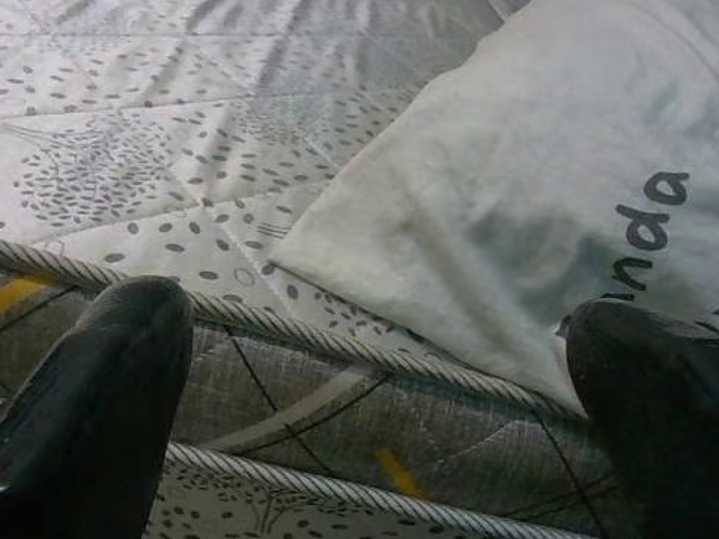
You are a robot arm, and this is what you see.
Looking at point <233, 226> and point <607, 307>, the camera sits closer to point <607, 307>.
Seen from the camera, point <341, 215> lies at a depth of 30.7 centimetres.
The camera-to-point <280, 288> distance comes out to 28.7 centimetres.
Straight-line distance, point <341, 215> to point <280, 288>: 5.1 centimetres.
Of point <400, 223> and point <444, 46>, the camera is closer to point <400, 223>.
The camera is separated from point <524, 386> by 27.7 centimetres.
